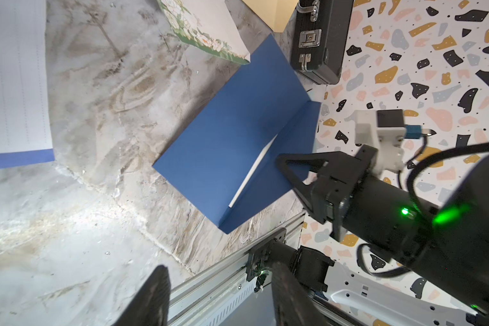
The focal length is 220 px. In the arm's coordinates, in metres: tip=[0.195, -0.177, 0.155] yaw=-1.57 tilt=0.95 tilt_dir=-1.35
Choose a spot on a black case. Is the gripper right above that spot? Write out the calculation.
Black case: pixel (318, 49)
Where the gripper would land: (81, 187)
Gap right in the picture ≈ 0.405 m
Gap up in the picture ≈ 0.132 m
Picture right, in the arm's axes = (cos(yaw), sin(yaw)) = (cos(-1.57), sin(-1.57)) = (0.001, -1.000)
Picture up, in the arm's axes = (-sin(yaw), cos(yaw)) = (1.000, 0.001)
Move = gap right · picture right + gap up · picture up = 0.405 · (0.001, -1.000) + 0.132 · (1.000, 0.001) = (0.132, -0.405) m
New position = tip + move = (0.195, -0.177) + (0.132, -0.405) = (0.327, -0.582) m
Distance to move = √(0.132² + (-0.405)²) = 0.426 m
Lined up (within 0.02 m)? 0.426 ≥ 0.02, so no
